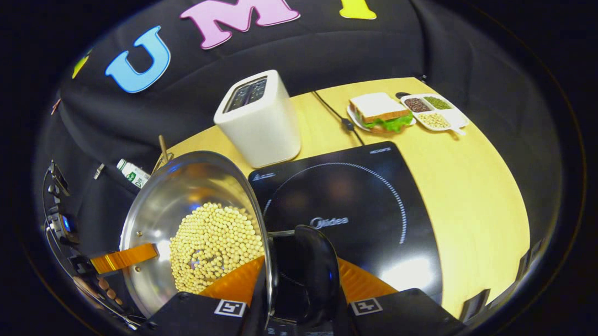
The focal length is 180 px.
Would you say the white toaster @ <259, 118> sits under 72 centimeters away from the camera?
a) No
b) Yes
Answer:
b)
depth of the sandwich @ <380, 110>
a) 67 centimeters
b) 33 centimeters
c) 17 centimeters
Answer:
b)
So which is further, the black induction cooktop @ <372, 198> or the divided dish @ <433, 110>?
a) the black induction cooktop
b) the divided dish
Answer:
b)
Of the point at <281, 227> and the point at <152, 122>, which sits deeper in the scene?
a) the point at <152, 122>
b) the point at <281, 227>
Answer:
a)
